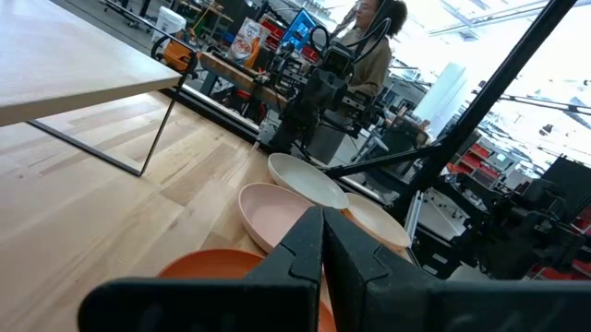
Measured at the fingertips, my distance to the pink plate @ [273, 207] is 0.43m.
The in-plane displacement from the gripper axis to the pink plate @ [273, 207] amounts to 0.05m left and 0.19m down.
